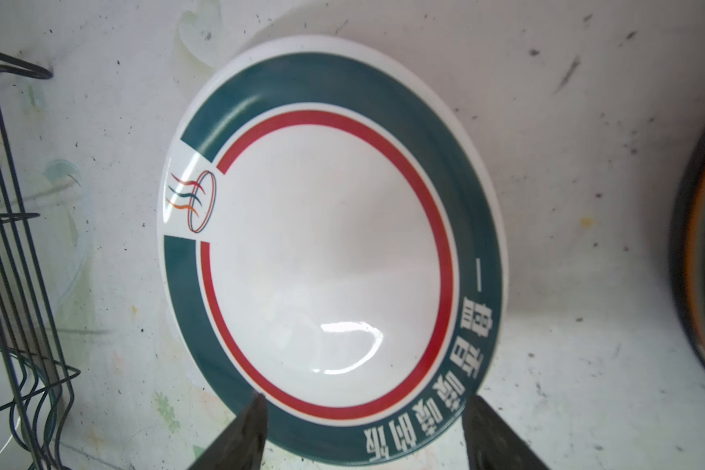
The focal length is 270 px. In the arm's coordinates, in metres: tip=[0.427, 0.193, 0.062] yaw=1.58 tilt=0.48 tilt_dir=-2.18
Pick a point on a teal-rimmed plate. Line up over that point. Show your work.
Teal-rimmed plate: pixel (329, 259)
Spot straight below the gripper: (391, 360)
Offset right in the image ≈ -0.032 m
Offset up in the image ≈ 0.041 m
Image right, in the arm's axes = (cos(yaw), sin(yaw)) = (cos(1.58), sin(1.58)) = (-0.009, 1.000)
Image up, in the arm's axes = (-sin(yaw), cos(yaw)) = (-1.000, -0.009)
Move = offset right * image right + offset up * image up = -0.032 * (-0.009, 1.000) + 0.041 * (-1.000, -0.009) = (-0.041, -0.032) m
New position = tip + move = (0.427, 0.193) + (-0.041, -0.032) = (0.386, 0.161) m
Length of the move = sqrt((-0.041)^2 + (-0.032)^2) = 0.052 m
Already lined up (within 0.02 m)? 0.052 >= 0.02, so no
